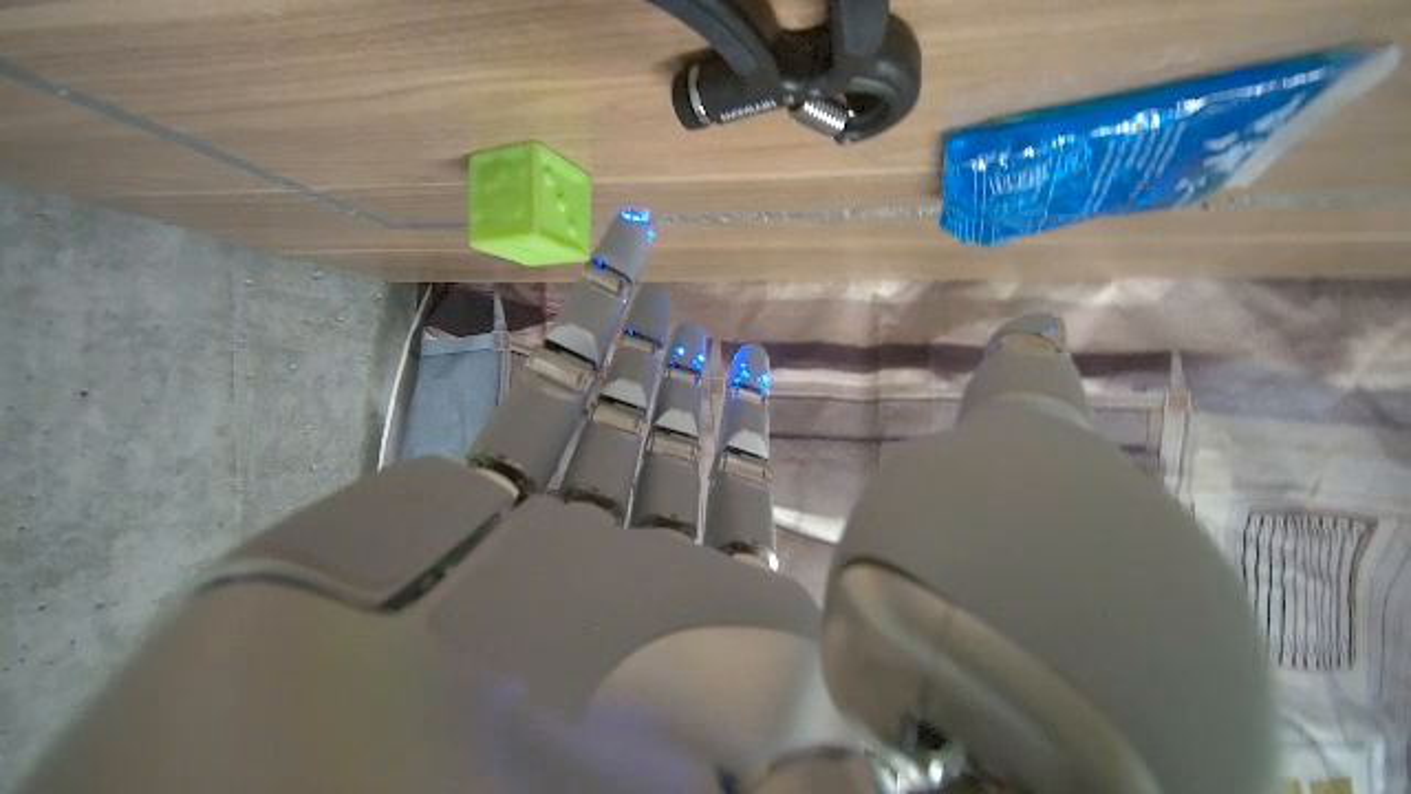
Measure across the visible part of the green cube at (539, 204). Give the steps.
Actual size ≈ 7.4 cm
Edge pixels: (468, 204), (589, 204)
Apparent size = 589 − 468 = 121 px
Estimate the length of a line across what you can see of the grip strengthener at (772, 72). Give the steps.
Actual size ≈ 9.8 cm
Edge pixels: (677, 72), (920, 72)
Apparent size = 920 − 677 = 243 px
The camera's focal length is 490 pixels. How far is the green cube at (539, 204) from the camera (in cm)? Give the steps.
Depth = focal length × actual size / apparent size = 490 × 7.4 / 121 = 30.0 cm
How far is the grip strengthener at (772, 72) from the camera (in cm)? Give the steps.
Depth = focal length × actual size / apparent size = 490 × 9.8 / 243 = 19.8 cm
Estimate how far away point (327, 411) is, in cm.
66.0
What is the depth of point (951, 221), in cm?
32.6
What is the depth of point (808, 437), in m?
0.62
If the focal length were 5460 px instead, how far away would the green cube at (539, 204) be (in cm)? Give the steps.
Depth = focal length × actual size / apparent size = 5460 × 7.4 / 121 = 333.9 cm
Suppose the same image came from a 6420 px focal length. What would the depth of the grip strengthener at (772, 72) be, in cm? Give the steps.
Depth = focal length × actual size / apparent size = 6420 × 9.8 / 243 = 258.9 cm
